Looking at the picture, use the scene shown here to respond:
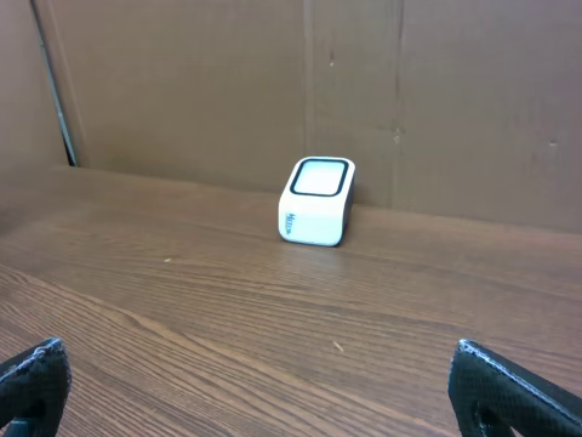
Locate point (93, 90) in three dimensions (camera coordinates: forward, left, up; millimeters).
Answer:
(890, 467, 303)

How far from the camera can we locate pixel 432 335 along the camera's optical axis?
37.8 cm

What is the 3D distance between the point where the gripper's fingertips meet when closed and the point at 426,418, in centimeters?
25.5

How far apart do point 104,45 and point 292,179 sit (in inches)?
22.49

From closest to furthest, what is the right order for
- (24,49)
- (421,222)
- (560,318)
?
1. (560,318)
2. (421,222)
3. (24,49)

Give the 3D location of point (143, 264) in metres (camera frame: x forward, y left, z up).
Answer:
(0.514, 0.198, -0.061)

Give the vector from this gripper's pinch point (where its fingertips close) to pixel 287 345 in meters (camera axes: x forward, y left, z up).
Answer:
(0.274, -0.005, -0.084)

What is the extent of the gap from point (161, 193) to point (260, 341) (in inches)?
18.81

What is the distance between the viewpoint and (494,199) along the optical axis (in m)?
0.581

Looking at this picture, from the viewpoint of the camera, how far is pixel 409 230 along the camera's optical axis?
1.886ft

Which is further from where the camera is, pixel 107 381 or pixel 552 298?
pixel 552 298

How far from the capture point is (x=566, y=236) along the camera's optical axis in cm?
54.2

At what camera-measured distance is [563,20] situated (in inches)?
18.57

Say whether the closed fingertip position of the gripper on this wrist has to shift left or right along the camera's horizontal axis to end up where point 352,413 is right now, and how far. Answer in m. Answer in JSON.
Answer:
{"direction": "right", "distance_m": 0.054}

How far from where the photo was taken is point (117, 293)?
1.485ft

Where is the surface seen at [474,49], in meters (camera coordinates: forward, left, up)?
(0.519, -0.233, 0.216)

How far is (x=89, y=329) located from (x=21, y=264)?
22.2 cm

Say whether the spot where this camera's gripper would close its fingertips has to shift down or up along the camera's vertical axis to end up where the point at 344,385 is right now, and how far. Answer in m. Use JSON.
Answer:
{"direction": "down", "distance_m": 0.102}

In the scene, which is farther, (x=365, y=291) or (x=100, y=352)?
(x=365, y=291)

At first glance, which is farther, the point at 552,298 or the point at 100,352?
the point at 552,298

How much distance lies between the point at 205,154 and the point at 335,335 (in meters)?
0.526

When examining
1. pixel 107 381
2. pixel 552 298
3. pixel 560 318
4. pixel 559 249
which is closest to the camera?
pixel 107 381

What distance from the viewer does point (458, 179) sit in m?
0.590

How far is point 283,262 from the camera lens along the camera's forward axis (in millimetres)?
505

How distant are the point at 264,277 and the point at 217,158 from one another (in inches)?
14.96

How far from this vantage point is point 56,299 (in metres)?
0.446

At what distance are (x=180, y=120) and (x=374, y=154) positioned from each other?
0.405 m
